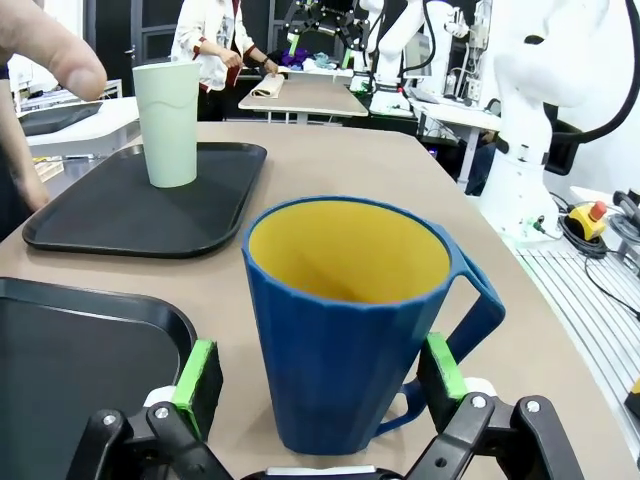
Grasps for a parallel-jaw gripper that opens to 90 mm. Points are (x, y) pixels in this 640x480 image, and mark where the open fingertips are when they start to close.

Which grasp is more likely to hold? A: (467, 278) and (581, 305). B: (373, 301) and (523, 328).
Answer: B

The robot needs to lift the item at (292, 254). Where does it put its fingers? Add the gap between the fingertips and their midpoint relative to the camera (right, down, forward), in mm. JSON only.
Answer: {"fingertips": [[233, 305], [444, 293]], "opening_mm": 90, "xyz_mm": [11, 22, 143]}

